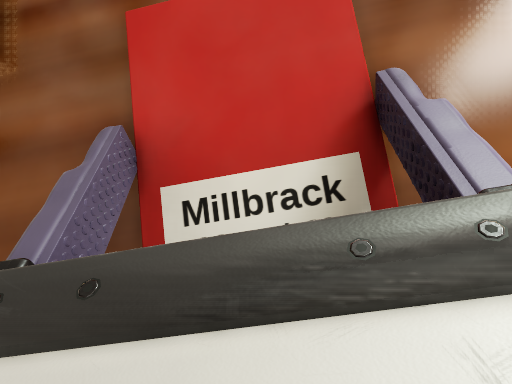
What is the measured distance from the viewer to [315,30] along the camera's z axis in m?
0.154

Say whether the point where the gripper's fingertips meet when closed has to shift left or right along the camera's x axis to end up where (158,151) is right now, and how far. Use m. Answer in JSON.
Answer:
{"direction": "left", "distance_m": 0.039}

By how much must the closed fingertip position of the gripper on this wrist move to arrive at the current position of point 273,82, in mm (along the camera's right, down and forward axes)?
(11, -17, 3)

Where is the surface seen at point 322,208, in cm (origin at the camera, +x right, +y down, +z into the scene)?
(2.6, 0.6, 13.9)

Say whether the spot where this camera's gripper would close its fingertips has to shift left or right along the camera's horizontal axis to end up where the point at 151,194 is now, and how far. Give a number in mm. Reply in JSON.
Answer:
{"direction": "left", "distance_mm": 42}

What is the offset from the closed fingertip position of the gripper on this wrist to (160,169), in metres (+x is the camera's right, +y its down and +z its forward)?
(-0.038, 0.021, 0.004)

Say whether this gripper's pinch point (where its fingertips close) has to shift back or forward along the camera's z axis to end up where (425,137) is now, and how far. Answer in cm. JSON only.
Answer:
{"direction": "back", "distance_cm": 5.0}

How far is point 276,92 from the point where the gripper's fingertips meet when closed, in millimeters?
17

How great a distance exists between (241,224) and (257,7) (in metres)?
0.099

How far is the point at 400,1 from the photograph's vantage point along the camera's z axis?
0.196 metres

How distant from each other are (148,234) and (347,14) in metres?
0.127

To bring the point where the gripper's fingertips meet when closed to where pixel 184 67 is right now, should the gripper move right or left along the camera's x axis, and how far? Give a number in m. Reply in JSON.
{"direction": "left", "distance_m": 0.029}

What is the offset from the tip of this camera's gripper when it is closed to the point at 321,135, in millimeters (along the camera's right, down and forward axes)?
(30, 7, -5)

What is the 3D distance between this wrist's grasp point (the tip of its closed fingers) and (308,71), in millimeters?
33

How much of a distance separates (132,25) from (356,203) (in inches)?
5.26

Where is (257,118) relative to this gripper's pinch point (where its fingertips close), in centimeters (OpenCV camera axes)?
(0.4, -0.1, 0.1)

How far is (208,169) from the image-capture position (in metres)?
0.150

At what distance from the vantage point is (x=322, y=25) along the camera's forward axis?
0.503 ft

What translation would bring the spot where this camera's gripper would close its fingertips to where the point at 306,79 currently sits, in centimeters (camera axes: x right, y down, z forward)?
(2.5, -1.7, 0.0)

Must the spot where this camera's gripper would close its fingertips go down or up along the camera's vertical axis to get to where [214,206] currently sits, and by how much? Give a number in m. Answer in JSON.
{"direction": "down", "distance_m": 0.037}
